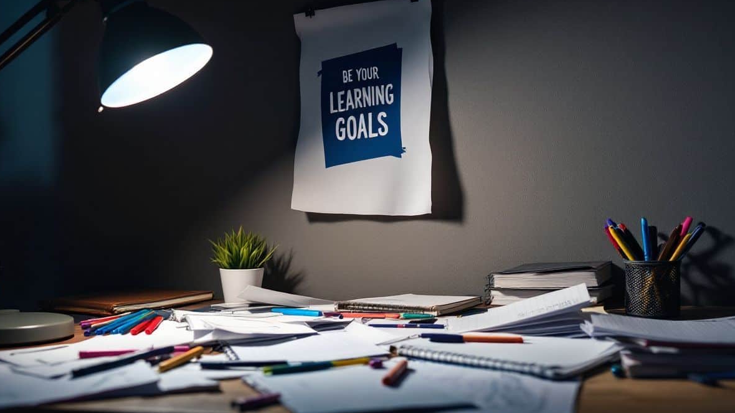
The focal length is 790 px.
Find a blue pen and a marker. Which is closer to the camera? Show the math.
Blue pen: at (408, 325), depth ~ 119.6 cm
Marker: at (313, 366), depth ~ 94.1 cm
Compare the depths: 94.1 < 119.6
Answer: marker
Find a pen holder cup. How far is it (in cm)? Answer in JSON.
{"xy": [652, 289], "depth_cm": 118.3}
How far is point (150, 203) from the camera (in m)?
1.777
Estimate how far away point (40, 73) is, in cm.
187.5
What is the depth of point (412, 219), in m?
1.544
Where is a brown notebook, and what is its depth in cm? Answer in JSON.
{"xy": [128, 301], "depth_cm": 144.1}
